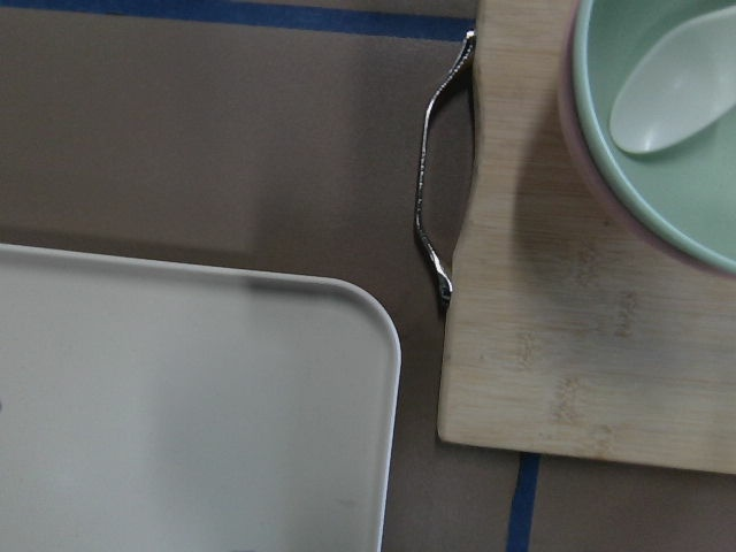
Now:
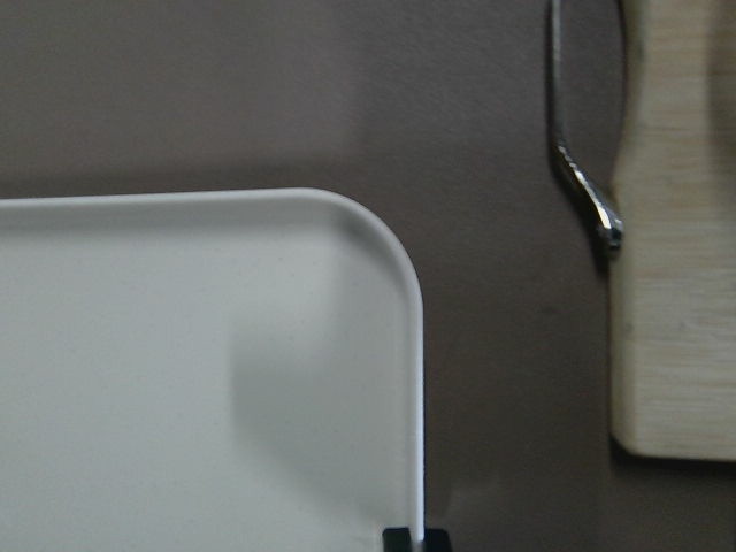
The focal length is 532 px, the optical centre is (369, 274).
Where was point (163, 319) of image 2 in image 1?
[124, 317]
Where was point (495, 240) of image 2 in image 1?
[372, 285]
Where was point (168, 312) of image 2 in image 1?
[128, 313]
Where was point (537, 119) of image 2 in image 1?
[409, 203]
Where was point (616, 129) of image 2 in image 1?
[460, 218]
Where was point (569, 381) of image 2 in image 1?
[413, 387]
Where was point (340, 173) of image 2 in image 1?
[267, 223]
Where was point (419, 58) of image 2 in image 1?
[331, 148]
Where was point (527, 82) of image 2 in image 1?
[404, 176]
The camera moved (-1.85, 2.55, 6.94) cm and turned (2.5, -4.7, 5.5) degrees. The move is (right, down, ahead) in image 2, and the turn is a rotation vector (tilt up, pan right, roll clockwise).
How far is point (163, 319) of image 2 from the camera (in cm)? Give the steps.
In image 1: (124, 317)
Lens distortion: small
Without the rotation = (124, 317) rotated by (-2.5, 4.7, -5.5) degrees = (180, 359)
Disparity in y = 359 - 319 = 40 px
Pixels from centre = 359 - 274 = 85 px
Depth = (focal length × move down - pixels from centre × move ahead) / disparity = (532 × 2.55 - 85 × 6.94) / 40 = (1356.6 - 589.9) / 40 = 766.7 / 40 = 19.2 cm
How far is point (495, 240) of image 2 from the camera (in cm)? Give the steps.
In image 1: (372, 285)
Lens distortion: small
Without the rotation = (372, 285) rotated by (-2.5, 4.7, -5.5) degrees = (418, 306)
Disparity in x = 418 - 495 = -77 px
Pixels from centre = 418 - 369 = 49 px
Depth = (focal length × move right - pixels from centre × move ahead) / disparity = (532 × (-1.85) - 49 × 6.94) / (-77) = (-984.2 - 340.06) / (-77) = -1324.26 / (-77) = 17.2 cm
